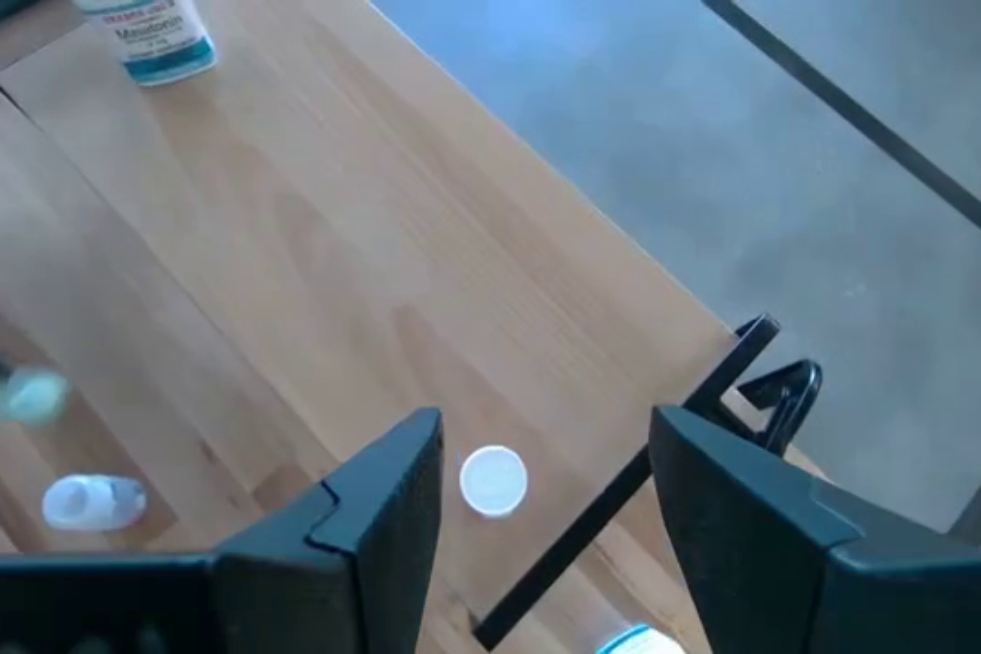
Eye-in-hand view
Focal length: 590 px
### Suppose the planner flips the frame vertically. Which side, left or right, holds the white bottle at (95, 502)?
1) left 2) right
1

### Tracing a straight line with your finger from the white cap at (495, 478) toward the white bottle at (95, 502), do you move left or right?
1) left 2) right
1

